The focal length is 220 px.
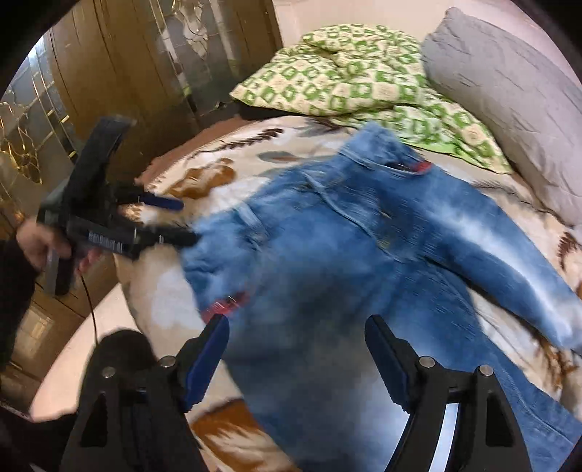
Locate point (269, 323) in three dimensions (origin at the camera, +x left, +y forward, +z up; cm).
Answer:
(2.4, 20.6, -6.4)

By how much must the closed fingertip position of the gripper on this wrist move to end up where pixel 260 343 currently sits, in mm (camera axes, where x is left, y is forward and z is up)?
(33, 68, -46)

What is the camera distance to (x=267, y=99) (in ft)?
1.499

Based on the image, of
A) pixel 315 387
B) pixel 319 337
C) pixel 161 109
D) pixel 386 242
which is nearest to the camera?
pixel 315 387

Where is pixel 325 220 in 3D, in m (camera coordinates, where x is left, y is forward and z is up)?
(-0.034, 0.252, 0.040)

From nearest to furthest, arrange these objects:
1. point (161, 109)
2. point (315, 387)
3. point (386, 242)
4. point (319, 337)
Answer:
point (315, 387) < point (319, 337) < point (386, 242) < point (161, 109)

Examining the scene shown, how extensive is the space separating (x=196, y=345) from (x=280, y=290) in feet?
0.456

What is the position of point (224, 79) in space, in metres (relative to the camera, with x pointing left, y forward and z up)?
(0.310, 0.725, 0.782)

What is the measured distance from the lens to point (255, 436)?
16.6cm

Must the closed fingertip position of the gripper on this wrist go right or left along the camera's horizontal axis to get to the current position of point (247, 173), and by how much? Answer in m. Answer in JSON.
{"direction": "left", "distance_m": 0.095}

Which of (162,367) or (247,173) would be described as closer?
(162,367)

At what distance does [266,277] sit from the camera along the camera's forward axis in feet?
0.741

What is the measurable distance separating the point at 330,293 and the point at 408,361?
14.0 cm

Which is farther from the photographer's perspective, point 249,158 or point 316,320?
point 249,158

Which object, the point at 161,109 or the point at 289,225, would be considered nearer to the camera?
the point at 289,225

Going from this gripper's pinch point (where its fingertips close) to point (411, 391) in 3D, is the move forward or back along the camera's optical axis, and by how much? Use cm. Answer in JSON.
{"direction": "back", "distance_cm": 6.9}

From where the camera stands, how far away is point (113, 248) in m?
0.171

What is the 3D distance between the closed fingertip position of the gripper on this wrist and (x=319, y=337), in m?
0.079

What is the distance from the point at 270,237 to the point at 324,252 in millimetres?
61

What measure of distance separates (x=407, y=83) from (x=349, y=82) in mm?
136

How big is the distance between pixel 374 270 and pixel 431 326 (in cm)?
8.2

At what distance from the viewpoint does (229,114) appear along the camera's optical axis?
33.62 inches

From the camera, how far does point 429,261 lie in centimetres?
20.9

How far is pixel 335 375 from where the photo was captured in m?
0.177

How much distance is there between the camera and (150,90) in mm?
553

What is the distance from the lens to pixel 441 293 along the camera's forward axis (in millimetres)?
186

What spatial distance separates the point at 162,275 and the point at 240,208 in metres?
0.168
